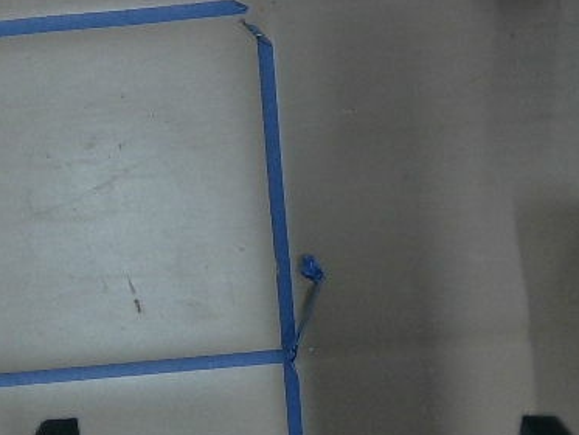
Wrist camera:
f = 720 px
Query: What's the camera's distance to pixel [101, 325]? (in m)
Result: 0.496 meters
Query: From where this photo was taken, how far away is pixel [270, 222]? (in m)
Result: 0.487 meters
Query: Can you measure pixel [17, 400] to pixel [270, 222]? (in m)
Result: 0.217 meters
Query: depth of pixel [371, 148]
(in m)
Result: 0.481 meters
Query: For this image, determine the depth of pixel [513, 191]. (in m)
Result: 0.492 meters
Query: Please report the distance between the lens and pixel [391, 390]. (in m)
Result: 0.516 meters
